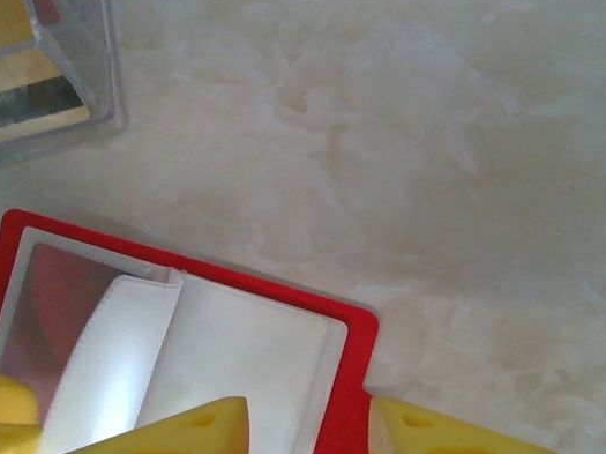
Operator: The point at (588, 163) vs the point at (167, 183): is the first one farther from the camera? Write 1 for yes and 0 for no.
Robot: 0
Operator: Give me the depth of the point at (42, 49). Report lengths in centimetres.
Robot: Approx. 15.6 centimetres
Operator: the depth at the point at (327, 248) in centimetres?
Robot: Approx. 17.6 centimetres
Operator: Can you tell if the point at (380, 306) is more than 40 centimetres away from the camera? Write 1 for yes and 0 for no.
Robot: 0
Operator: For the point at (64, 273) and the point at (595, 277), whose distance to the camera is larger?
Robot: The point at (64, 273)
